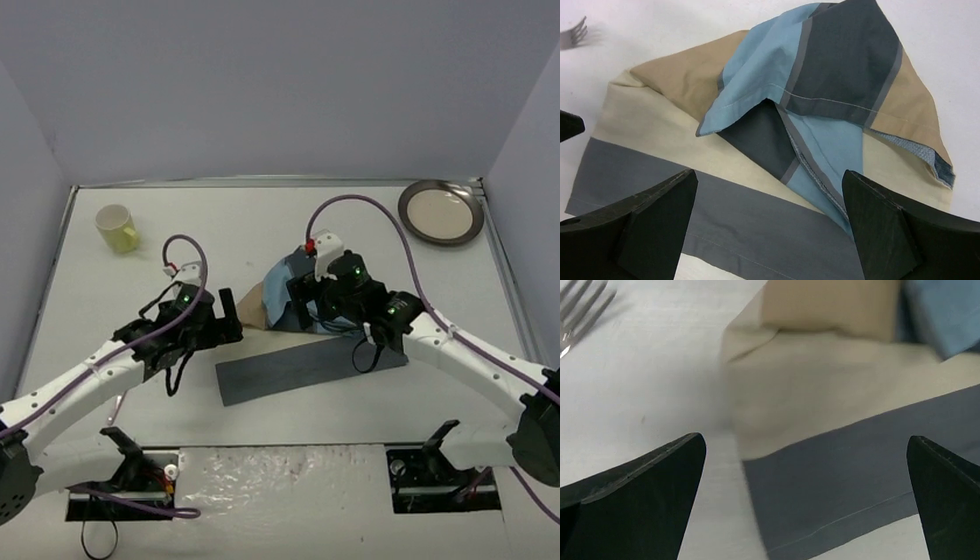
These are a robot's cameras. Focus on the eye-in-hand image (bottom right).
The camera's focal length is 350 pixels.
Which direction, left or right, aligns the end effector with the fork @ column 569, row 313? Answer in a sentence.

Relative to the end effector, the fork @ column 569, row 313 falls on the left.

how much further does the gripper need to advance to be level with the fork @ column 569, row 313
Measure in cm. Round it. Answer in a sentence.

Projected onto the approach axis, the distance from the fingertips to the fork @ column 569, row 313 comes to 8 cm.

